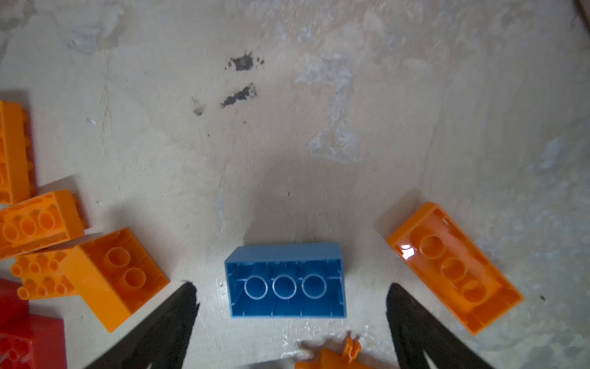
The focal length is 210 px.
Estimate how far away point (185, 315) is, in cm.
8.6
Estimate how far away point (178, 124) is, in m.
0.13
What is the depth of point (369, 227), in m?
0.13
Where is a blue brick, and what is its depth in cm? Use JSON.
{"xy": [285, 281], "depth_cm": 11.6}
